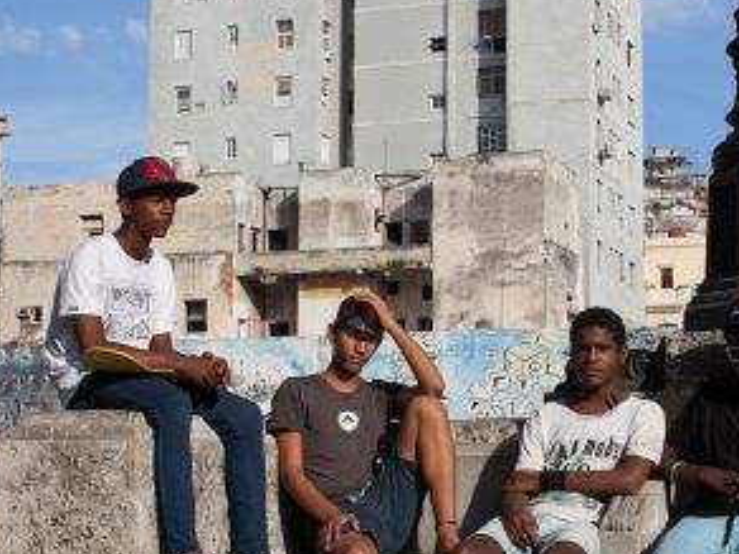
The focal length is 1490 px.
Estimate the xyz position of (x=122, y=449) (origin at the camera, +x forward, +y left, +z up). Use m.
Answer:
(5.40, 0.88, -0.62)

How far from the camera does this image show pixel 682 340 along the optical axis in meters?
6.50

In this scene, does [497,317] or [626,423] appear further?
[497,317]

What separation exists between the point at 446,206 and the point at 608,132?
14152 mm

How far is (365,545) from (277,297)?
55.5m

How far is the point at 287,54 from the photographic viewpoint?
71.8 m

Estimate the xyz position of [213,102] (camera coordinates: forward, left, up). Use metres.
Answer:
(72.93, 7.48, 8.43)

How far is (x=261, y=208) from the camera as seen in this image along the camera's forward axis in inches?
2480

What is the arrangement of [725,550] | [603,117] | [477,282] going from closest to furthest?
[725,550] < [477,282] < [603,117]

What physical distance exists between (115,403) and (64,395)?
40 cm

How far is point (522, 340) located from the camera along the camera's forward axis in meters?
18.2

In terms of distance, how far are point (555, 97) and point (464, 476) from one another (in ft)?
199

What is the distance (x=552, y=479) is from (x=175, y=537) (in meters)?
1.41

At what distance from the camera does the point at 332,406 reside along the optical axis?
5.93 metres

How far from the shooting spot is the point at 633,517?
18.4 feet

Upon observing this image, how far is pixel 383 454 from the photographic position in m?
6.03

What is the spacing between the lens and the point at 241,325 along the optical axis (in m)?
60.2

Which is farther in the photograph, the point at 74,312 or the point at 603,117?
the point at 603,117

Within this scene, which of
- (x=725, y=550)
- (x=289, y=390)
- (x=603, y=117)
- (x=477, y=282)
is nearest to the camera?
(x=725, y=550)

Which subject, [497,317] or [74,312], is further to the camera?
[497,317]

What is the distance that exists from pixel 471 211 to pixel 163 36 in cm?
2477

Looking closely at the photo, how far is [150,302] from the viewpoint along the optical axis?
19.4ft

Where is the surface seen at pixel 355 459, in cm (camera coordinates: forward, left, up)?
(590, 5, -72)
